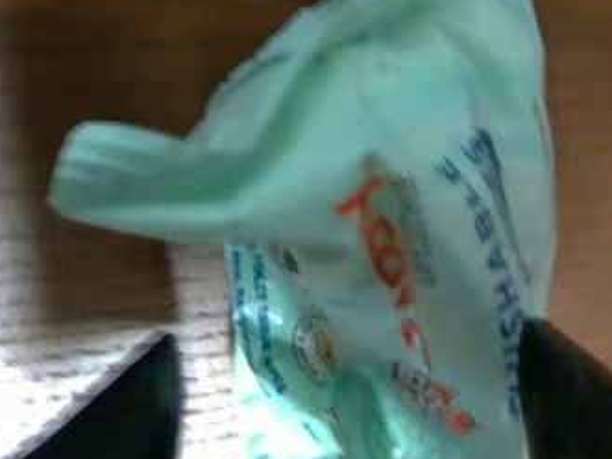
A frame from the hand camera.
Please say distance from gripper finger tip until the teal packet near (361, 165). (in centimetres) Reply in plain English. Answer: It's 3.6 cm.
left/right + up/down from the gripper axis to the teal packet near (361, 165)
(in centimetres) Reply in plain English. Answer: It's 0.4 cm to the right and 3.5 cm up in the gripper's frame.
